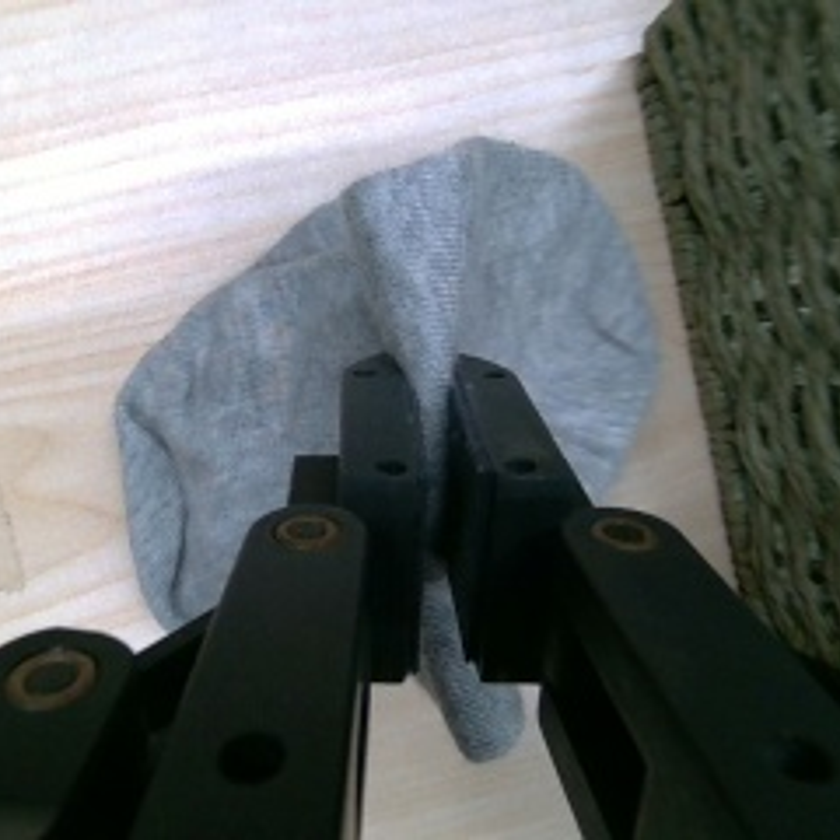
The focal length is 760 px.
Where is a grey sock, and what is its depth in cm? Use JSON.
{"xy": [505, 299], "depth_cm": 15.5}
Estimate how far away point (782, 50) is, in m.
0.119
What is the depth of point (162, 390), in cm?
15.9
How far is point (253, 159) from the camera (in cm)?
16.3
